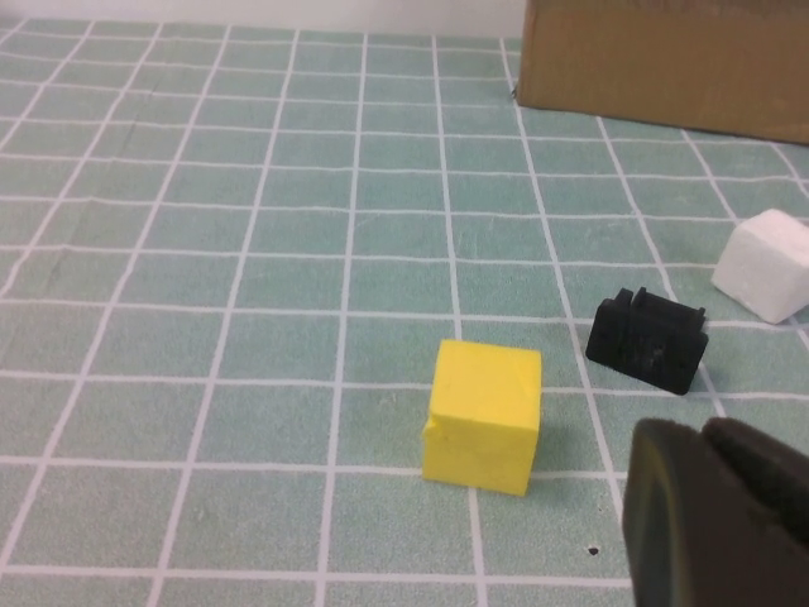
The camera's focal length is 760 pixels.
- Counting pixel columns from the left edge, does the yellow cube seen at [482, 430] sit in a lower-numbered column than the black bracket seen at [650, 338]?
[A] no [B] yes
- [B]
- Suppose a bug flipped the camera feed horizontally. Would the yellow cube seen at [482, 430] then show up to the right or left of the white block seen at [762, 268]?
[A] left [B] right
- [B]
- Which vertical edge of the frame is the closest one to the black bracket, right or left?
[A] left [B] right
- [B]
- If a crop mistakenly cut the white block seen at [762, 268] out of the photo, which half was kept, right or left?
[A] right [B] left
- [B]
